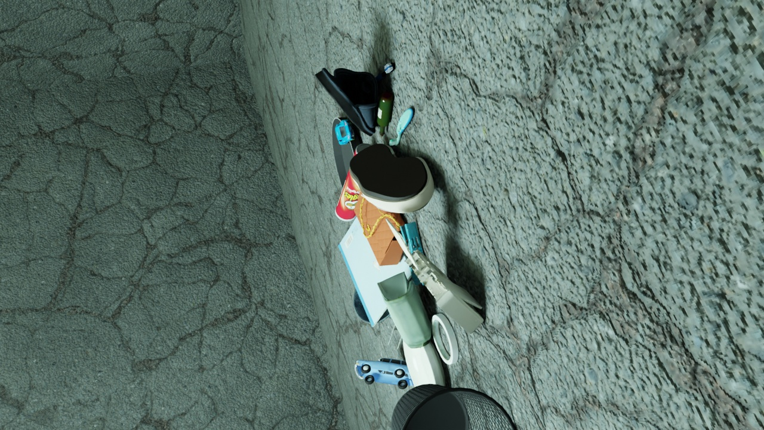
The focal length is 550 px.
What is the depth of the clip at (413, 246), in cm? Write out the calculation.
Opposite edges: (404, 224), (419, 284)
True span parallel to the image plane ~ 12.1 cm
Span in the image = sqrt((419 - 404)**2 + (284 - 224)**2) = 62 px
Depth = focal length * true span / span in the image = 550 * 12.1 / 62 = 107.3 cm
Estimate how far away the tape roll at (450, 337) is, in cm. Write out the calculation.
Opposite edges: (436, 314), (453, 364)
True span parallel to the image plane ~ 9.8 cm
Span in the image = sqrt((453 - 436)**2 + (364 - 314)**2) = 53 px
Depth = focal length * true span / span in the image = 550 * 9.8 / 53 = 101.7 cm
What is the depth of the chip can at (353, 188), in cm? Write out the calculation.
Opposite edges: (361, 144), (344, 221)
True span parallel to the image plane ~ 17.8 cm
Span in the image = sqrt((361 - 344)**2 + (221 - 144)**2) = 79 px
Depth = focal length * true span / span in the image = 550 * 17.8 / 79 = 123.9 cm
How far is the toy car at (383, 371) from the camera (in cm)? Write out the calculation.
Opposite edges: (354, 368), (410, 376)
True span parallel to the image plane ~ 13.4 cm
Span in the image = sqrt((410 - 354)**2 + (376 - 368)**2) = 57 px
Depth = focal length * true span / span in the image = 550 * 13.4 / 57 = 129.3 cm
